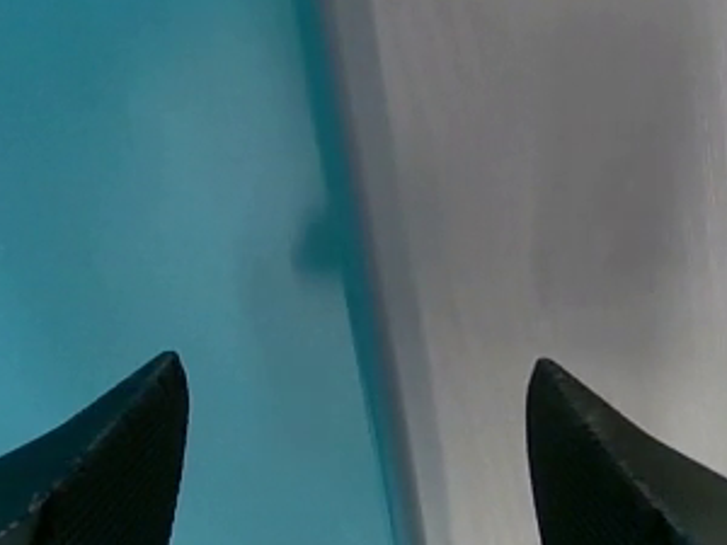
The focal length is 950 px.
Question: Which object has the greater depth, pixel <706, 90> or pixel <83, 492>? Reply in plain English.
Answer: I'd go with pixel <706, 90>.

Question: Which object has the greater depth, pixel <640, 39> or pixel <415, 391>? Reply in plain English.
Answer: I'd go with pixel <415, 391>.

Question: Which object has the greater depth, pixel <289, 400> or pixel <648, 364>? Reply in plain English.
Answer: I'd go with pixel <289, 400>.

